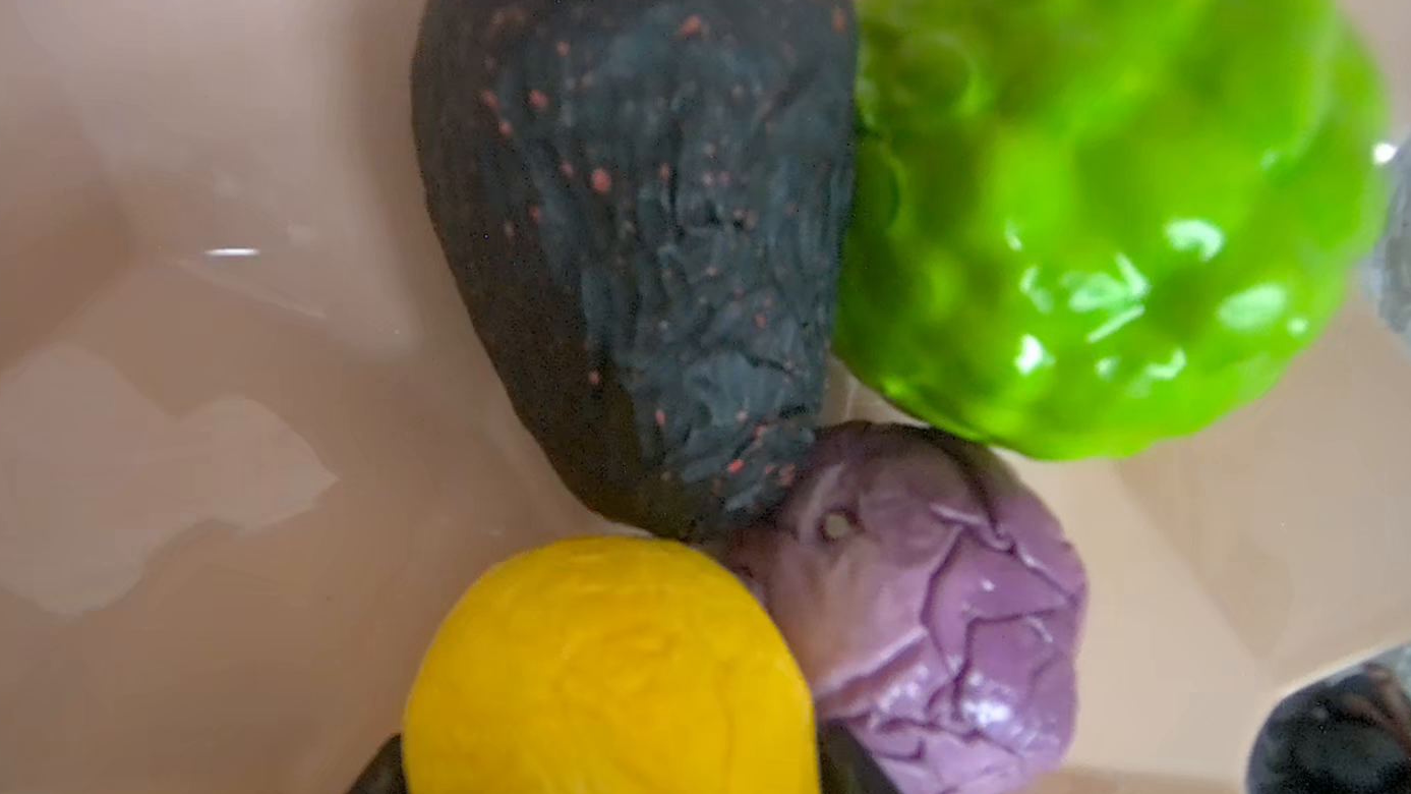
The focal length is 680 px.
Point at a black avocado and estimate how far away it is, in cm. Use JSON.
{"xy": [632, 63], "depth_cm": 6.8}
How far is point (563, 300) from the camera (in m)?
0.075
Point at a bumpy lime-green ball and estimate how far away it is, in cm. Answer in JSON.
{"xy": [1120, 203], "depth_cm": 7.3}
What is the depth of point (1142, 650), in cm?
13.6
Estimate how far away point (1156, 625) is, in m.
0.137
